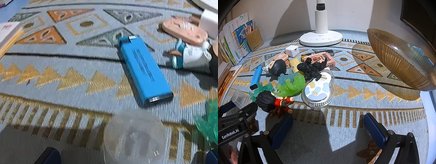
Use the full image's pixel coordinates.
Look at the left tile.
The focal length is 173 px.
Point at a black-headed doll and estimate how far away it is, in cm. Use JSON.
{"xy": [210, 59], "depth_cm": 13.6}
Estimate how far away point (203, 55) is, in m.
0.138
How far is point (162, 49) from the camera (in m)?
0.177
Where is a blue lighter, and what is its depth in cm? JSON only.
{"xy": [144, 71], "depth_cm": 14.2}
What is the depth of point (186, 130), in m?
0.125
